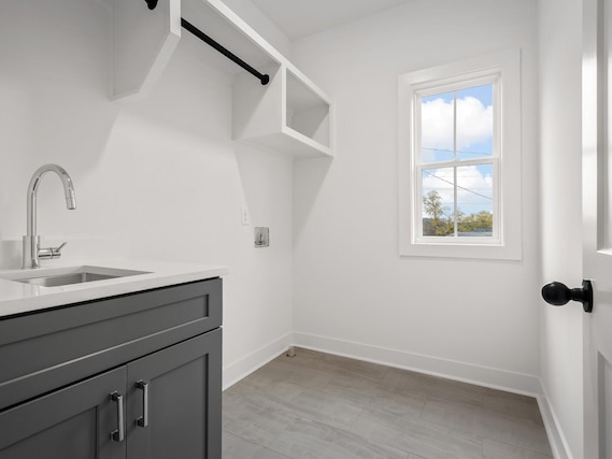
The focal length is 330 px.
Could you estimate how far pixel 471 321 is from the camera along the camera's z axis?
87.1 inches

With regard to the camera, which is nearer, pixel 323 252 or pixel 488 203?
pixel 488 203

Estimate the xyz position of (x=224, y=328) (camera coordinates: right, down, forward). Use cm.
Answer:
(-54, 65, 213)

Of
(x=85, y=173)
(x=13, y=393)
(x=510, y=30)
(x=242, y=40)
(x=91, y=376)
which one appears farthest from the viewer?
(x=510, y=30)

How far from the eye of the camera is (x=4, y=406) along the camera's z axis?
0.65 metres

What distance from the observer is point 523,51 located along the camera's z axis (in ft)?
6.75

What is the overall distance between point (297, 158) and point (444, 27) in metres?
1.43

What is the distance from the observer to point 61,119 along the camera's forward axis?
1.33 meters

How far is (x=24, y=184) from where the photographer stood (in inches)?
47.7

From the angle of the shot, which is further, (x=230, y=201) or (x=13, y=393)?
(x=230, y=201)

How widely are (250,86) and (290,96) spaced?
0.48 meters

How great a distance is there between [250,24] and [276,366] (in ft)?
8.28

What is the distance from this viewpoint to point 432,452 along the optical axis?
1.52 metres

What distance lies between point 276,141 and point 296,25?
1134mm

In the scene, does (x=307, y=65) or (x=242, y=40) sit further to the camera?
(x=307, y=65)

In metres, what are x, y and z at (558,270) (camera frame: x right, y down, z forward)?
(1.15, 0.19, 1.49)

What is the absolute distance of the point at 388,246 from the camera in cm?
248

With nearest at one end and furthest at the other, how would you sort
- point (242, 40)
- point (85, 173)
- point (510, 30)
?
point (85, 173) < point (242, 40) < point (510, 30)

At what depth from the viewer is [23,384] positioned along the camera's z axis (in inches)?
26.4

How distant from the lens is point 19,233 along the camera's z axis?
119cm

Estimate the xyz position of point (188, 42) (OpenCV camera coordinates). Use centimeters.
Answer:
(-65, -104, 181)

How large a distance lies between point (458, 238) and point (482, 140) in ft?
2.31

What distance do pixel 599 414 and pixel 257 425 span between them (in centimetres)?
153
